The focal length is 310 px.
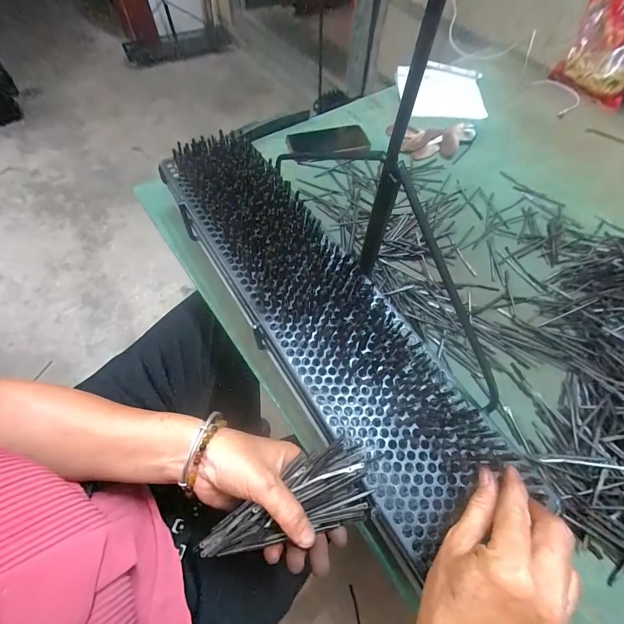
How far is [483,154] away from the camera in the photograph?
0.64 metres

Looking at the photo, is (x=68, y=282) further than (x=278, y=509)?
Yes

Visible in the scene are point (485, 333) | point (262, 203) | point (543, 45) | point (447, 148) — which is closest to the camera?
point (262, 203)

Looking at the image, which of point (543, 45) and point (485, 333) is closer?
point (485, 333)

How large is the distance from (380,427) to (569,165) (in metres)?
0.72

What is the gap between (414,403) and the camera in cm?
31.1

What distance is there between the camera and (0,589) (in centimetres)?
16.5

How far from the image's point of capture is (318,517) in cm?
25.3

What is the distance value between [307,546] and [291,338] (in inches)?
7.20

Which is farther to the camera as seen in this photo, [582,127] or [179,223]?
[582,127]

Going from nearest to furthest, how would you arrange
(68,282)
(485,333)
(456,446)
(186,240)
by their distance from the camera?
(456,446) → (485,333) → (186,240) → (68,282)

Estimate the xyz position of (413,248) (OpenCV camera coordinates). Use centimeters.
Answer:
(16.9, -10.6, 51.8)

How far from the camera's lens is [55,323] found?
111.9cm

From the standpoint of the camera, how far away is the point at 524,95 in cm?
75.6

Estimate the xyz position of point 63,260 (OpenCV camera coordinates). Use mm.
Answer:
(-987, -205, 1235)

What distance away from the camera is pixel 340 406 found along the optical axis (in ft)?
1.02

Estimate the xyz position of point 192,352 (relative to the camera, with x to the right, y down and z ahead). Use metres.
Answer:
(-0.191, 0.065, 0.498)

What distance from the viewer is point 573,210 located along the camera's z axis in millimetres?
591

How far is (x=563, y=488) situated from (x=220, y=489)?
380 mm

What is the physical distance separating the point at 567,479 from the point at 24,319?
5.080 ft

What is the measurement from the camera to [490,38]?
0.87m

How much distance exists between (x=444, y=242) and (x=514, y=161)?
0.30 meters

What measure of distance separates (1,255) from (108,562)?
157.2cm
